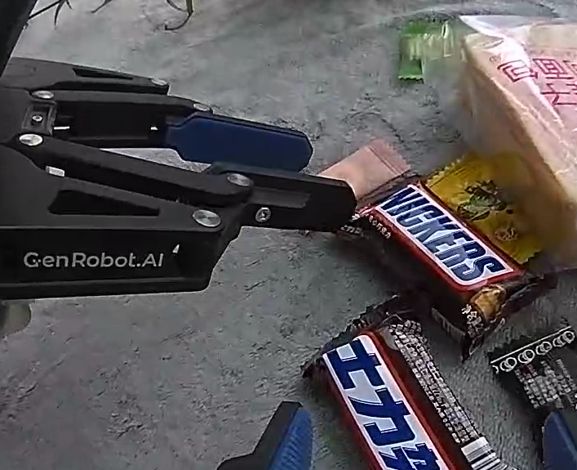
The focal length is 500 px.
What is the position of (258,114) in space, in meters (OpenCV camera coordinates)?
(-0.016, -0.058, 0.239)

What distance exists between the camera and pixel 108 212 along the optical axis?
112mm

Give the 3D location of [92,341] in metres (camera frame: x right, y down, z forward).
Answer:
(-0.083, 0.040, 0.194)

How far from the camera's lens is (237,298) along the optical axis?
7.13 inches

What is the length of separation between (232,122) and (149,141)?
3.2cm

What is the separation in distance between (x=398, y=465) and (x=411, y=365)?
0.089 feet

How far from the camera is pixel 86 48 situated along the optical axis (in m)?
0.373

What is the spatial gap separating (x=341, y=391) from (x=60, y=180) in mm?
90

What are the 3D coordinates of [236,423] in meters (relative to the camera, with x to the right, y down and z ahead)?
(-0.019, 0.059, 0.154)

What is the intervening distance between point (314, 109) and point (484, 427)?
0.517 feet

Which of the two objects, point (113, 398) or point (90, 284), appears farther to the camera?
point (113, 398)

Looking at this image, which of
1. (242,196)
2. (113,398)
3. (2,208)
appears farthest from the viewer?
(113,398)

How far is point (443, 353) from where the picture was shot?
144 millimetres

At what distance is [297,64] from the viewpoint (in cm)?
25.5

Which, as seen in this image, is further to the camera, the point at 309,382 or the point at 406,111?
the point at 406,111

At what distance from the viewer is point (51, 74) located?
0.551 feet

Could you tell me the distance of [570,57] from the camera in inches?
5.93

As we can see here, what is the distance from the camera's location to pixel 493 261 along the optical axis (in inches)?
5.33

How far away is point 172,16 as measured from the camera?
34.8 centimetres

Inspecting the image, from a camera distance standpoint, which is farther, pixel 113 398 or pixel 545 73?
pixel 113 398

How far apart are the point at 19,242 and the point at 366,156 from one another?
140mm

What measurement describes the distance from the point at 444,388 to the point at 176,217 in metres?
0.080

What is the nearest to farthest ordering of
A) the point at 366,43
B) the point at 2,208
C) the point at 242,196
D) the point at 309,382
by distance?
the point at 2,208, the point at 242,196, the point at 309,382, the point at 366,43
